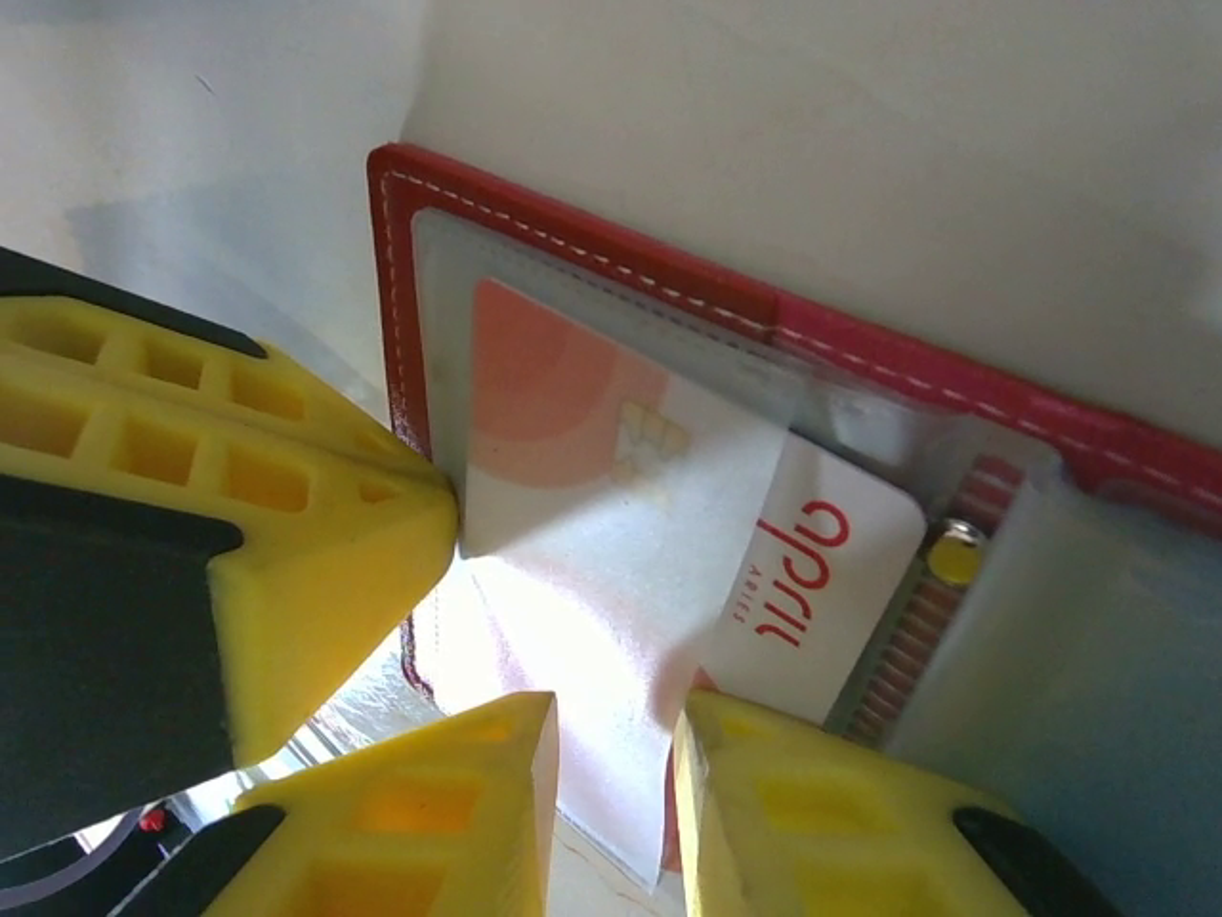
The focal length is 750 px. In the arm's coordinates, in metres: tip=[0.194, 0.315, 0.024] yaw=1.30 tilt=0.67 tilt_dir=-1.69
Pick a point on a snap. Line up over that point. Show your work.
Snap: at (953, 558)
Spot straight below the gripper: (648, 694)
Gap right in the image ≈ 0.030 m
Gap up in the image ≈ 0.037 m
Image right, in the arm's axes = (cos(yaw), sin(yaw)) = (cos(1.30), sin(1.30)) = (0.267, 0.964)
Image up, in the arm's axes = (-sin(yaw), cos(yaw)) = (-0.964, 0.267)
Move = gap right × image right + gap up × image up = 0.030 × (0.267, 0.964) + 0.037 × (-0.964, 0.267) = (-0.028, 0.039) m
Goal = tip + move = (0.194, 0.315) + (-0.028, 0.039) = (0.166, 0.354) m
Length of the move = √((-0.028)² + 0.039²) = 0.048 m
Lined up to begin with (within 0.02 m)? 0.048 ≥ 0.02, so no
